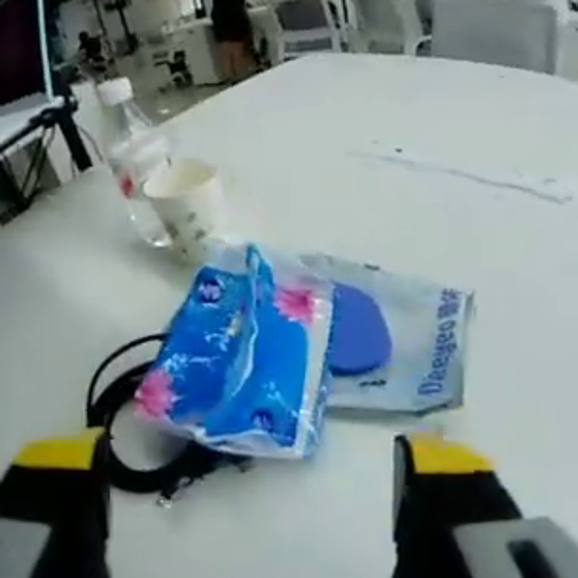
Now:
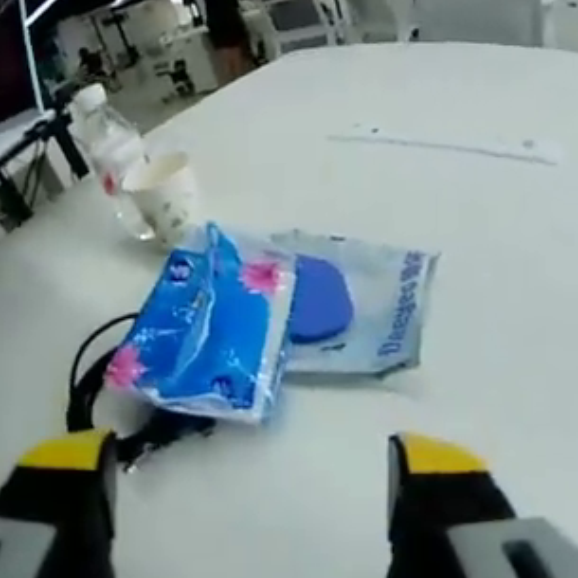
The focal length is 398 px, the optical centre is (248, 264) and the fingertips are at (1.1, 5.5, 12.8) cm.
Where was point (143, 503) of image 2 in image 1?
[170, 533]
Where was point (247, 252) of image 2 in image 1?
[281, 276]
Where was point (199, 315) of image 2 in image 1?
[241, 347]
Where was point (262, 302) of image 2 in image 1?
[300, 331]
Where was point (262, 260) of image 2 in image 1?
[296, 285]
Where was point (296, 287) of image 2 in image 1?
[333, 317]
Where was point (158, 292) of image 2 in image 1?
[185, 313]
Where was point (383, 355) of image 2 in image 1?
[424, 394]
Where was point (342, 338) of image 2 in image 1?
[380, 373]
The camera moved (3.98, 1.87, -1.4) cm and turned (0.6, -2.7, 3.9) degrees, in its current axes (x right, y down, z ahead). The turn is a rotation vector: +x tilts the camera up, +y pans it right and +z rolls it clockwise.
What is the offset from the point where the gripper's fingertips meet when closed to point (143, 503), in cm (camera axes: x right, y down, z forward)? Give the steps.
Match in image 1: (170, 533)
Lens distortion: too large to triangulate
Estimated depth ~ 19.9 cm
Right of the camera ~ -6.3 cm
Down from the camera ~ 14.2 cm
From the fingertips = (right, down, depth) - fingertips = (-6.3, 14.2, 19.9) - (1.1, 5.5, 12.8) = (-7.4, 8.7, 7.1) cm
Between the fingers? no
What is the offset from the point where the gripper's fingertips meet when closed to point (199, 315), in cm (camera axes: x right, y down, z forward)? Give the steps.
Match in image 1: (241, 347)
Lens distortion: small
With the camera's turn undone = (241, 347) rotated by (-0.6, 2.7, -3.9) degrees = (266, 351)
Shift in x = 266 - 199 = 67 px
Pixels from centre = 266 - 248 = 18 px
Depth = (focal length * move right - pixels from centre * move ahead) / shift = (398 * 3.98 - 18 * (-1.4)) / 67 = (1584.04 - (-25.2)) / 67 = 1609.24 / 67 = 24.0 cm
Right of the camera = (x - centre x) * depth / focal length = (199 - 248) * 24.0 / 398 = -3.0 cm
Down from the camera = (y - centre y) * depth / focal length = (315 - 264) * 24.0 / 398 = 3.1 cm
From the fingertips = (right, down, depth) - fingertips = (-3.0, 3.1, 24.0) - (1.1, 5.5, 12.8) = (-4.1, -2.4, 11.2) cm
Between the fingers? no
